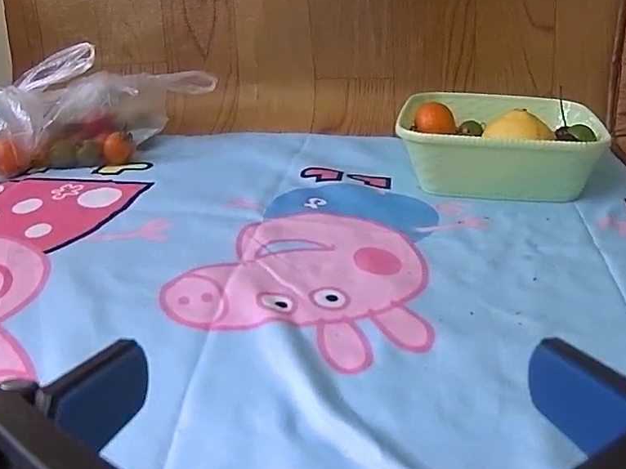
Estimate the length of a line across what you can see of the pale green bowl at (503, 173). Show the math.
Physical size ≈ 15.7 cm
Opposite edges: (403, 141), (603, 153)
Size in the image = √((603 - 403)² + (153 - 141)²) = 200 px
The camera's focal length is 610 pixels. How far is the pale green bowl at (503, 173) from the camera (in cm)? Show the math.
Distance from the camera = focal length · physical size / size in the image = 610 · 15.7 / 200 = 47.9 cm
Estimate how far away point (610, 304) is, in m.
0.33
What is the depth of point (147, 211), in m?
0.47
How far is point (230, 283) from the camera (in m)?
0.37
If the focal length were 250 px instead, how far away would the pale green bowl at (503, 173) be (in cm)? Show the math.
Distance from the camera = focal length · physical size / size in the image = 250 · 15.7 / 200 = 19.6 cm
